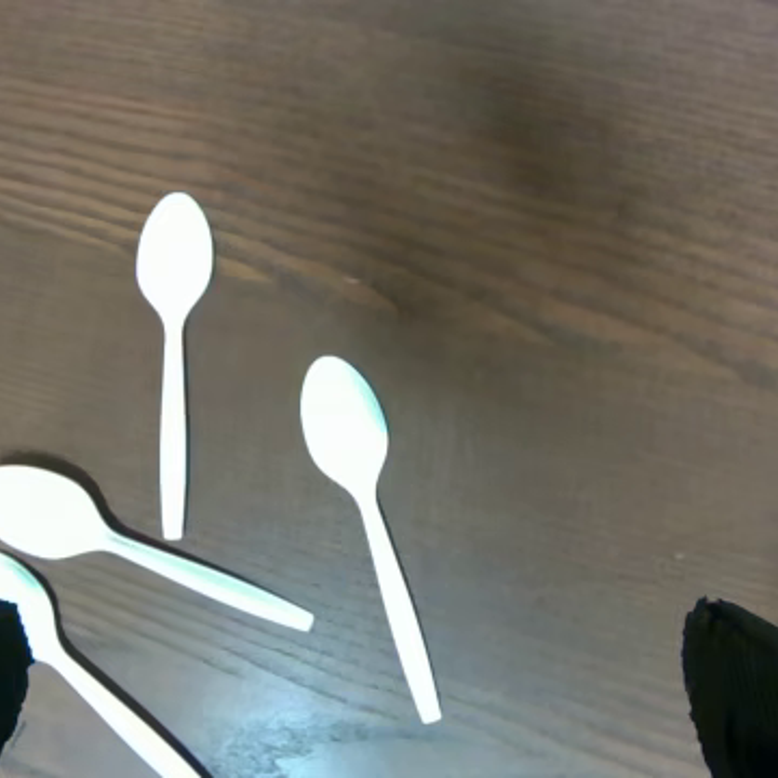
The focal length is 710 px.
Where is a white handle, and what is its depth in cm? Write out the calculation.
Pixel: (396, 597)
Opposite edges: (367, 499), (432, 721)
Apparent size = √((432 - 367)² + (721 - 499)²) = 231 px
Physical size ≈ 10.1 cm
Depth = focal length · physical size / apparent size = 710 · 10.1 / 231 = 31.0 cm
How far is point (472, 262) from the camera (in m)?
0.335
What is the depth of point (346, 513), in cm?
32.2
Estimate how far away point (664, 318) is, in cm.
32.5
